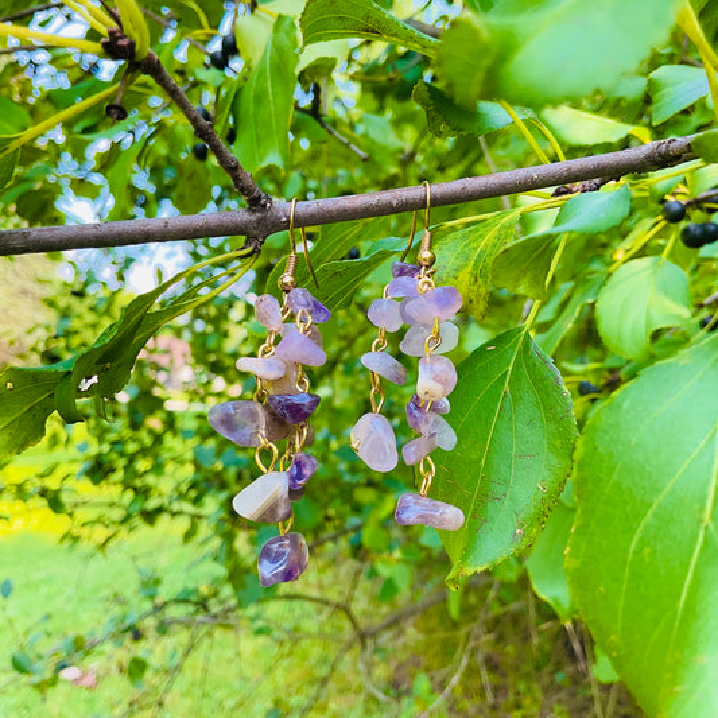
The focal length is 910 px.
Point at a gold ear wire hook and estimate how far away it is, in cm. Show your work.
Location: (292, 259)
Edges: (292, 288), (295, 197)
Size in the image = √((295 − 292)² + (288 − 197)²) = 91 px
Real size ≈ 1.9 cm
Depth = focal length × real size ÷ size in the image = 910 × 1.9 ÷ 91 = 19.0 cm
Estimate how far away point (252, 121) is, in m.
0.220
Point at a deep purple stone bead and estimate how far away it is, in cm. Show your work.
Location: (427, 512)
Edges: (396, 505), (464, 520)
Size in the image = √((464 − 396)² + (520 − 505)²) = 70 px
Real size ≈ 1.3 cm
Depth = focal length × real size ÷ size in the image = 910 × 1.3 ÷ 70 = 16.9 cm
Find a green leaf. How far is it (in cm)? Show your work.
Location: (505, 450)
Edges: (484, 569), (524, 326)
Size in the image = √((524 − 484)² + (569 − 326)²) = 246 px
Real size ≈ 5.0 cm
Depth = focal length × real size ÷ size in the image = 910 × 5.0 ÷ 246 = 18.5 cm
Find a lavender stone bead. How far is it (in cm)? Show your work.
Location: (247, 422)
Edges: (208, 415), (288, 430)
Size in the image = √((288 − 208)² + (430 − 415)²) = 81 px
Real size ≈ 1.5 cm
Depth = focal length × real size ÷ size in the image = 910 × 1.5 ÷ 81 = 16.9 cm
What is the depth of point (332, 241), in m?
0.207
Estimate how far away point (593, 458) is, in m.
0.192
